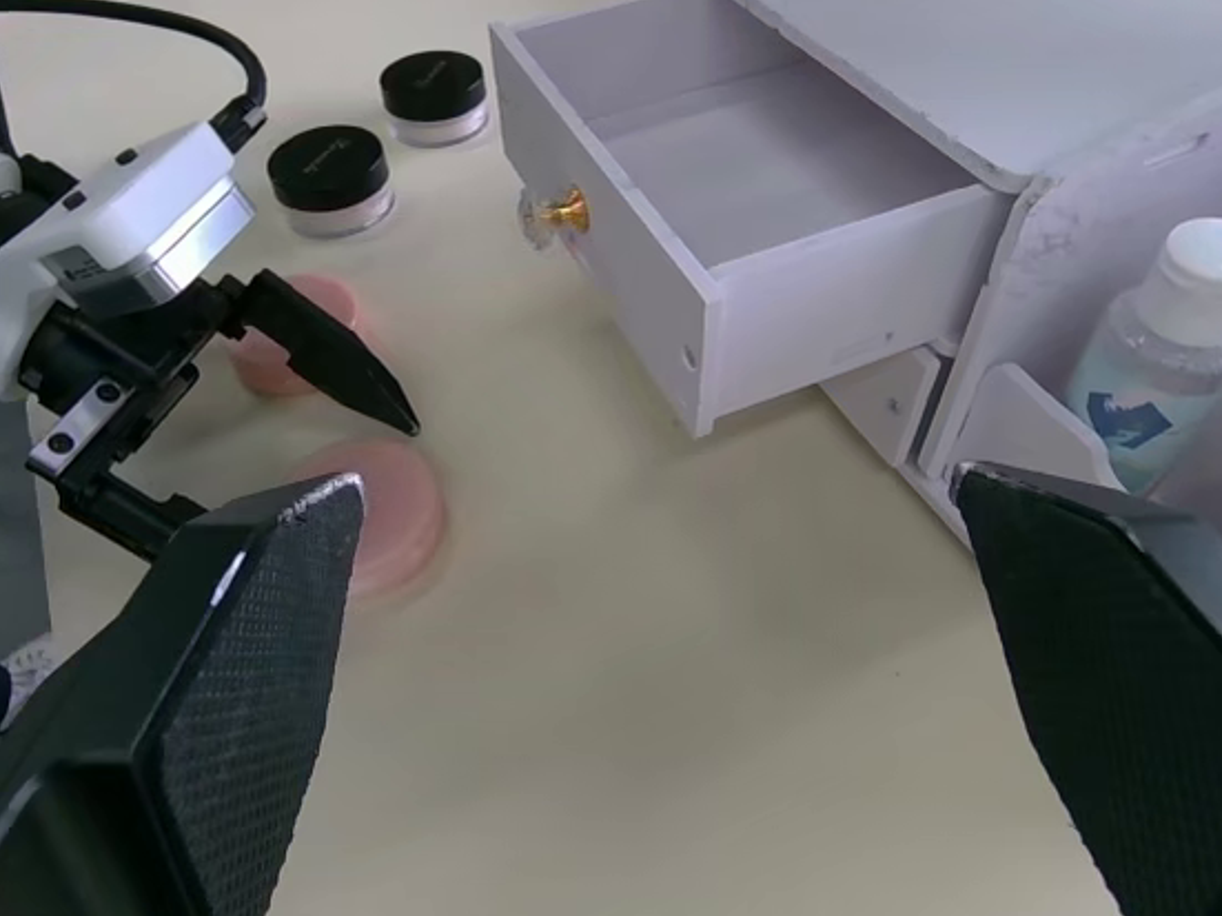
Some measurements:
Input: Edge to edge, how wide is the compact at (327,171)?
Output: 50 millimetres.
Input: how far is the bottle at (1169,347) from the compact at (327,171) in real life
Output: 327 millimetres.
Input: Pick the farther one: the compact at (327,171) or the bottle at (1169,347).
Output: The compact.
